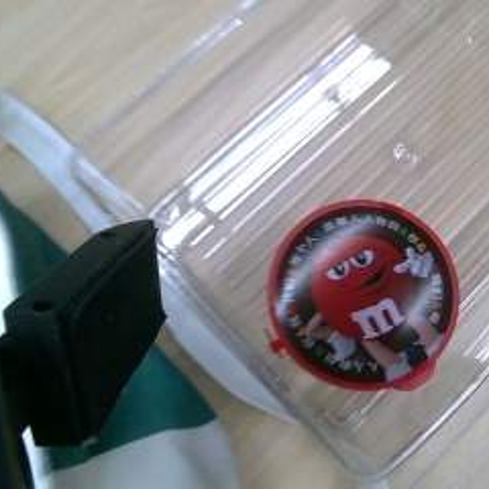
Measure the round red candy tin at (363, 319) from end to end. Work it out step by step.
Real size ≈ 6.1 cm
Edge pixels: (363, 200), (363, 388)
Apparent size = 388 - 200 = 188 px
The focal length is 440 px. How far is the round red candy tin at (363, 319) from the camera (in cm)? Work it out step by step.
Distance = focal length × real size / apparent size = 440 × 6.1 / 188 = 14.3 cm
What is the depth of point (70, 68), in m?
0.260
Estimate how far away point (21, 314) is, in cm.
6.6
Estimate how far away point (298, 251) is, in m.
0.148
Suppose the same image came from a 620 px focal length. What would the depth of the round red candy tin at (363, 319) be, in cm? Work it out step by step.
Distance = focal length × real size / apparent size = 620 × 6.1 / 188 = 20.1 cm
